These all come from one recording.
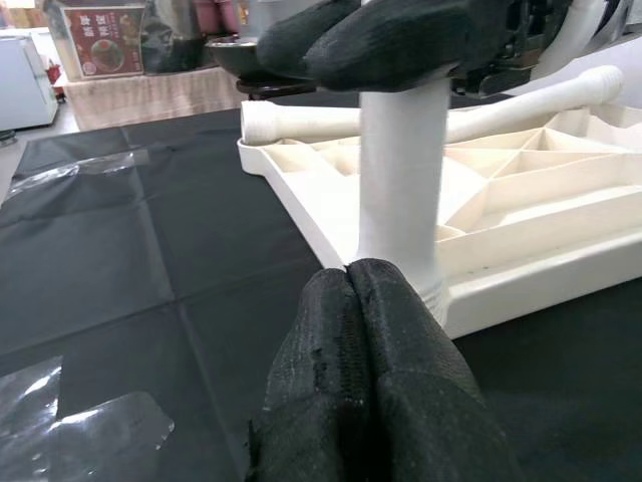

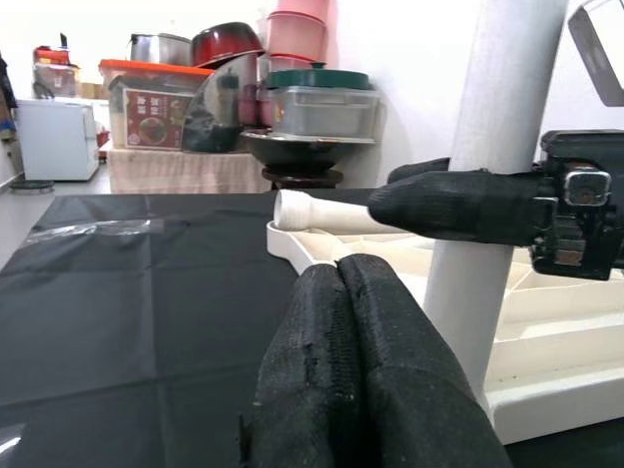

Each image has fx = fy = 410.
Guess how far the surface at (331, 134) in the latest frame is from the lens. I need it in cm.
~109.4 centimetres
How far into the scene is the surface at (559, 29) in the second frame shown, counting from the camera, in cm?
~14.7 centimetres
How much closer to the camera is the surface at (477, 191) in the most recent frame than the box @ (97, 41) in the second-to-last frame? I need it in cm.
89.6 centimetres
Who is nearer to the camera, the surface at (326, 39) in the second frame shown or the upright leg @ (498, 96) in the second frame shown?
the upright leg @ (498, 96) in the second frame shown
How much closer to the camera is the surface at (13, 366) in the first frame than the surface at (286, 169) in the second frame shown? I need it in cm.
86.9 centimetres
